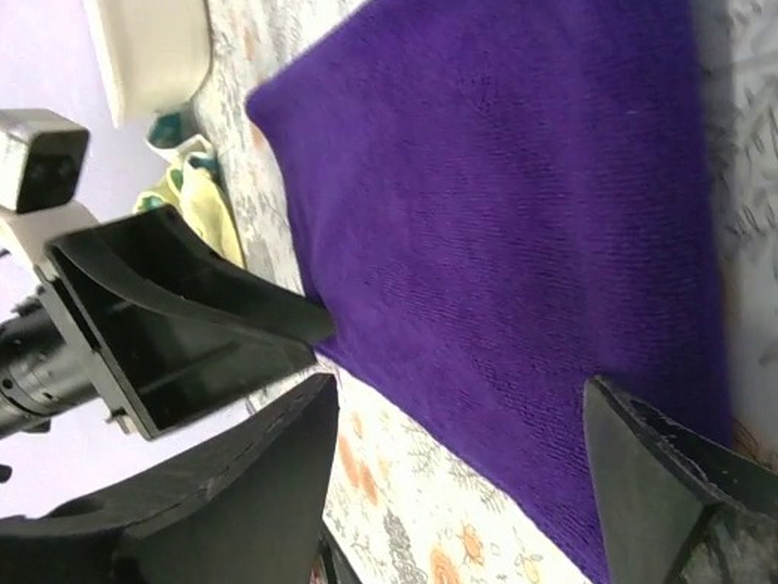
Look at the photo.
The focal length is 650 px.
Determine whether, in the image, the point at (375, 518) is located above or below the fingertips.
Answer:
below
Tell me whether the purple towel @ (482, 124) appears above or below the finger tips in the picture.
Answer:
above
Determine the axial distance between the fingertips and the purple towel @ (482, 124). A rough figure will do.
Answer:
about 7cm
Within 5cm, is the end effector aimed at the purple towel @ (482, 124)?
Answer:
yes
